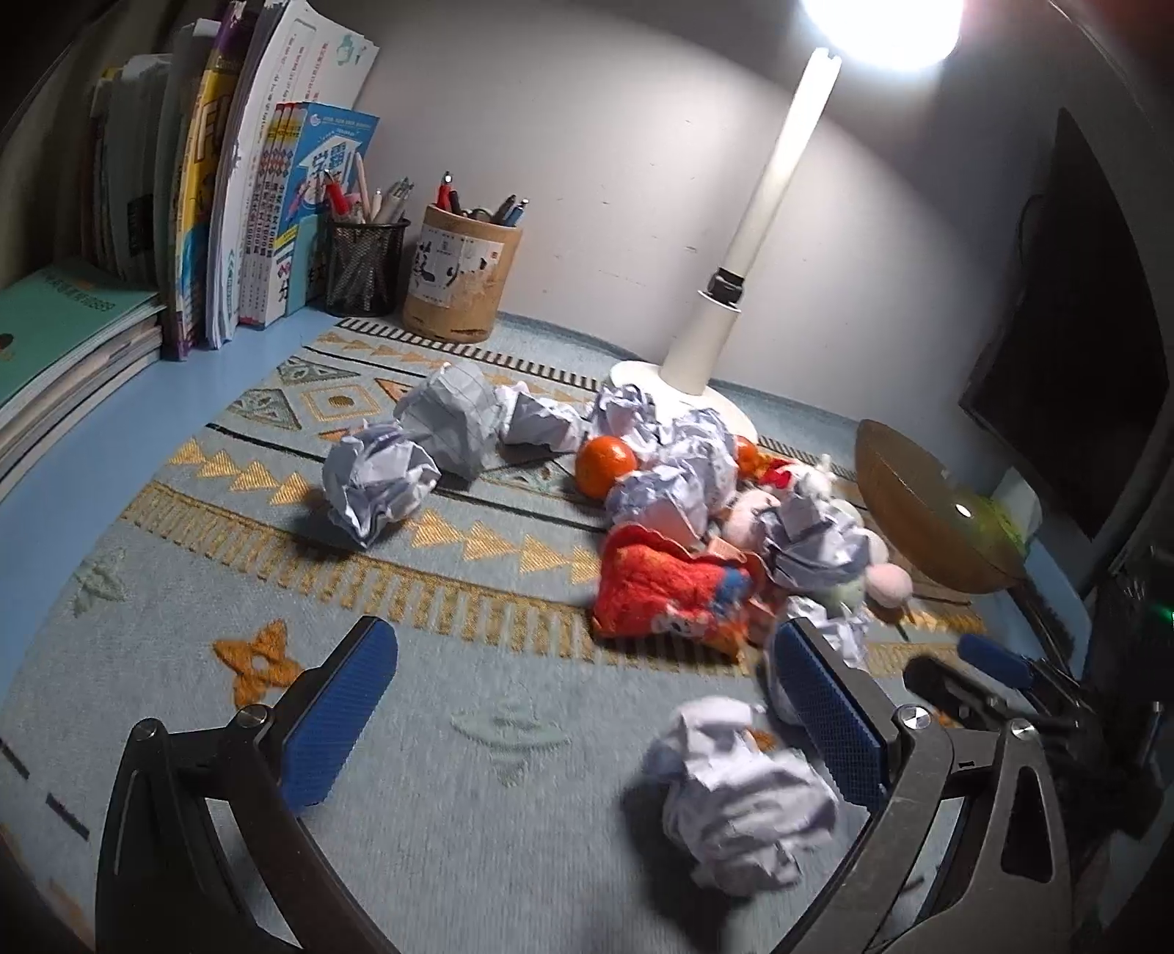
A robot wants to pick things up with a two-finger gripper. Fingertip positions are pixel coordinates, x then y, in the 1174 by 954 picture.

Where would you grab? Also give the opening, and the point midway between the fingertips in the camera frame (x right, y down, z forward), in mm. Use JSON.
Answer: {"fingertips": [[313, 472], [433, 512]], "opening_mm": 66, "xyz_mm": [-99, 1, 196]}

